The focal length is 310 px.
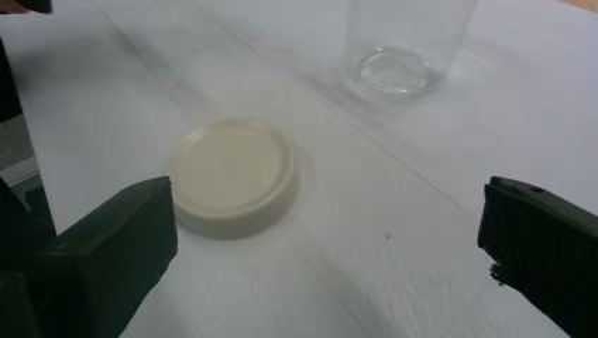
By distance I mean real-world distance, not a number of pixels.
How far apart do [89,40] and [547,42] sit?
45.7cm

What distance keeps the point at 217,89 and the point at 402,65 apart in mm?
165

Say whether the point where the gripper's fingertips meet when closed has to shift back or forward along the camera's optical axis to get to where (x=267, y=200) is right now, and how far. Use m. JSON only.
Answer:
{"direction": "forward", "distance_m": 0.057}

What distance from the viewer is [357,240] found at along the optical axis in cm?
17.4

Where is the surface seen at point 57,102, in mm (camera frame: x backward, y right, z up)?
(-262, -208, 57)

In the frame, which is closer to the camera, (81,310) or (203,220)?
(81,310)

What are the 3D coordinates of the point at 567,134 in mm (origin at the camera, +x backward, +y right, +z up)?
(-214, 189, 24)

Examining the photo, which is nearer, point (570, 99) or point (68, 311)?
point (68, 311)

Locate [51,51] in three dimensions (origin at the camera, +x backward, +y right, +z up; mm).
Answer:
(-313, -254, 121)

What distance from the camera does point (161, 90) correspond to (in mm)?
266

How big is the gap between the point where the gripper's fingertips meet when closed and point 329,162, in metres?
0.098

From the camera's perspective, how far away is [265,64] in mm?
284

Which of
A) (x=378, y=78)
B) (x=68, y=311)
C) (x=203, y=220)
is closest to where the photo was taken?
(x=68, y=311)

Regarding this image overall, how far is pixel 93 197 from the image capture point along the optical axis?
20.0 centimetres

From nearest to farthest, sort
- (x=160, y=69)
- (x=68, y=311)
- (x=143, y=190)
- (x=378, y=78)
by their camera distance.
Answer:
(x=68, y=311), (x=143, y=190), (x=378, y=78), (x=160, y=69)

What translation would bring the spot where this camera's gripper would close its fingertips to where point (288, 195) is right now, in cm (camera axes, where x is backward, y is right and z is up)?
(-6.9, -1.5, -0.9)

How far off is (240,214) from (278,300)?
48 millimetres

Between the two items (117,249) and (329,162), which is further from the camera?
(329,162)

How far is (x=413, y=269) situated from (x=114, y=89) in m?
0.279

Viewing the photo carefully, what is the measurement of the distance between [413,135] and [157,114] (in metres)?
0.200

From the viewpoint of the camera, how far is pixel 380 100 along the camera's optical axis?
0.246 metres

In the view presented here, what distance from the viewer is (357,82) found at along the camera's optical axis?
0.857 ft

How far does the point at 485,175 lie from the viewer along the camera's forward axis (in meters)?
0.196

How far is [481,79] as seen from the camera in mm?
256

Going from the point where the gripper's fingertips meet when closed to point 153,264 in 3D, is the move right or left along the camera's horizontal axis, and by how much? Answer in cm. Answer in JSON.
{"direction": "left", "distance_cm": 4.3}

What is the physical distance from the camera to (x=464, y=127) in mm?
223
